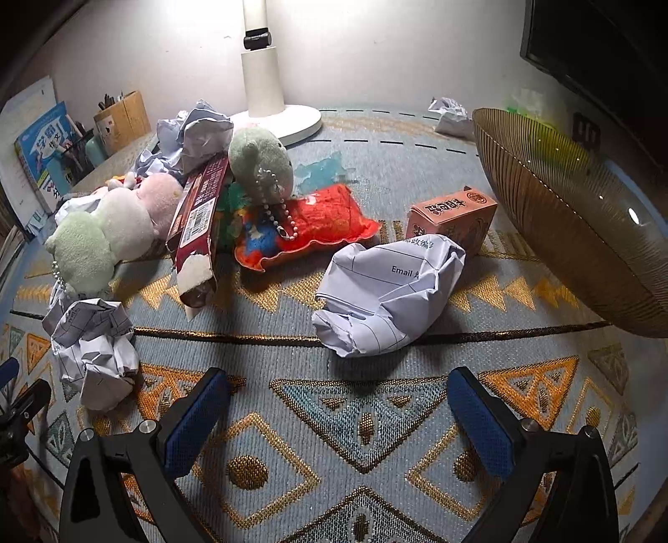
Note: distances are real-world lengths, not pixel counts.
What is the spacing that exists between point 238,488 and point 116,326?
108 millimetres

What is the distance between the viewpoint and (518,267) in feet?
0.487

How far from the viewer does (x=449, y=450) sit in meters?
0.092

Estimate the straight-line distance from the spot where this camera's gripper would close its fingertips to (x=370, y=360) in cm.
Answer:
2.0

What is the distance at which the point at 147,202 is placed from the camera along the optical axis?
13.2cm

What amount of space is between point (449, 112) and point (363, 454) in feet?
1.160

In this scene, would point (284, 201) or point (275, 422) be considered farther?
point (284, 201)

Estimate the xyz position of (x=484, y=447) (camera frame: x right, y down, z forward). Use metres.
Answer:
(0.052, 0.054, 0.069)

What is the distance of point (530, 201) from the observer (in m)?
0.100

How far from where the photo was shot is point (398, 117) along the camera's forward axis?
0.300 meters

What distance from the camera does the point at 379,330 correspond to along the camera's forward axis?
4.20 inches

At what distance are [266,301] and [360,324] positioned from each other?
5.7cm

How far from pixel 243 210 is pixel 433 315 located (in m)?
0.123

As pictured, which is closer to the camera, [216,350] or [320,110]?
[216,350]

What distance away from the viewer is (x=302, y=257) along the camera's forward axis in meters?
0.151

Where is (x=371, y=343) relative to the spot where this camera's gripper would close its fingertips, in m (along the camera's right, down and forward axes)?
(0.013, -0.018, -0.030)

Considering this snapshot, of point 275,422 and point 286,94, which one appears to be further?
point 286,94

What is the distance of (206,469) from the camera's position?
0.086 m

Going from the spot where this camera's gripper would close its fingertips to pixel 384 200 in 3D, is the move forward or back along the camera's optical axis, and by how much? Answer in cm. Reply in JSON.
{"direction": "forward", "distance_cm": 5.4}

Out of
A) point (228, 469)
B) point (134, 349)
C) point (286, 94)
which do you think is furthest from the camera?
point (286, 94)

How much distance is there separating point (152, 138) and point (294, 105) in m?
0.228

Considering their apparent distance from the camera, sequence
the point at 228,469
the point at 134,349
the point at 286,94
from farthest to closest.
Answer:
the point at 286,94 → the point at 134,349 → the point at 228,469

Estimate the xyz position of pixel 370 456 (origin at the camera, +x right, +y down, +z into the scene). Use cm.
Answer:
(1.4, 6.7, 9.3)

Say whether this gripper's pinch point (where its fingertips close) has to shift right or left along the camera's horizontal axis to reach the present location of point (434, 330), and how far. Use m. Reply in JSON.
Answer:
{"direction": "right", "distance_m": 0.049}

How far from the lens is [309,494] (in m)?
0.084

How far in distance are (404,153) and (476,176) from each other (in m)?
0.078

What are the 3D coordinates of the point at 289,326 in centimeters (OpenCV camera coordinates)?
(-2.4, 1.5, 12.7)
